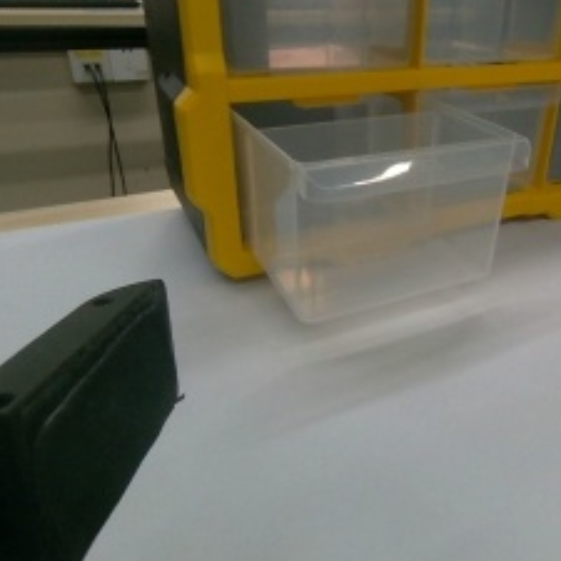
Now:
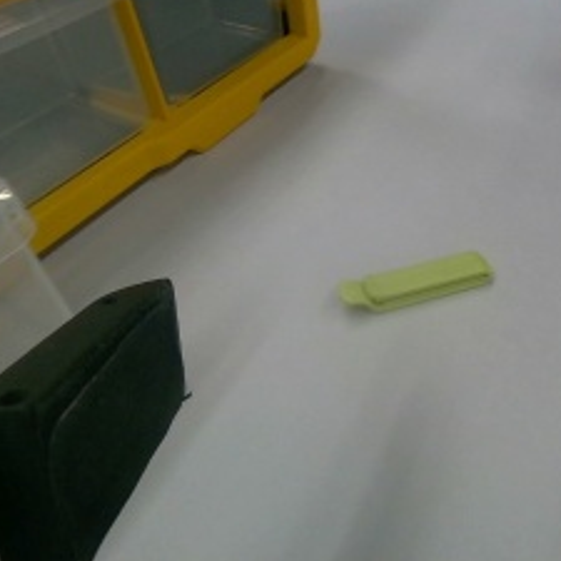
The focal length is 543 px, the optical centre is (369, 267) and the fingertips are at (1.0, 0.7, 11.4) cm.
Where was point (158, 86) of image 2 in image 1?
[547, 165]
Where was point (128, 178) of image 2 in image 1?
[505, 213]
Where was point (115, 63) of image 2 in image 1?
[531, 144]
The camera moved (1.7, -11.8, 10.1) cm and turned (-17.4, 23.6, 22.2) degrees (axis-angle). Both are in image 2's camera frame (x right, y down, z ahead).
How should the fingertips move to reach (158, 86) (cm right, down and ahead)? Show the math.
Match in image 1: (547, 165)
Lens distortion: small
Corrected for the turn = (547, 165) rotated by (17.4, -23.6, -22.2) degrees = (238, -36)
Disparity in y = -36 - 86 = -122 px
Pixels from centre = -36 - 267 = -303 px
Depth = (focal length * move down - pixels from centre * move ahead) / disparity = (543 * (-11.8) - (-303) * 10.1) / (-122) = (-6407.4 - (-3060.3)) / (-122) = -3347.1 / (-122) = 27.4 cm
Right of the camera = (x - centre x) * depth / focal length = (158 - 369) * 27.4 / 543 = -10.6 cm
Down from the camera = (y - centre y) * depth / focal length = (86 - 267) * 27.4 / 543 = -9.1 cm
From the fingertips = (right, down, depth) - fingertips = (-10.6, -9.1, 27.4) - (1.0, 0.7, 11.4) = (-11.6, -9.8, 16.0) cm
Between the fingers? no
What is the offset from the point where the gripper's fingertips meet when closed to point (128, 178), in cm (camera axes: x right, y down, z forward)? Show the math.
Match in image 1: (505, 213)
Lens distortion: small
Corrected for the turn = (505, 213) rotated by (17.4, -23.6, -22.2) degrees = (216, 31)
Disparity in y = 31 - 178 = -147 px
Pixels from centre = 31 - 267 = -236 px
Depth = (focal length * move down - pixels from centre * move ahead) / disparity = (543 * (-11.8) - (-236) * 10.1) / (-147) = (-6407.4 - (-2383.6)) / (-147) = -4023.8 / (-147) = 27.4 cm
Right of the camera = (x - centre x) * depth / focal length = (128 - 369) * 27.4 / 543 = -12.2 cm
Down from the camera = (y - centre y) * depth / focal length = (178 - 267) * 27.4 / 543 = -4.5 cm
From the fingertips = (right, down, depth) - fingertips = (-12.2, -4.5, 27.4) - (1.0, 0.7, 11.4) = (-13.2, -5.2, 16.0) cm
Between the fingers? no
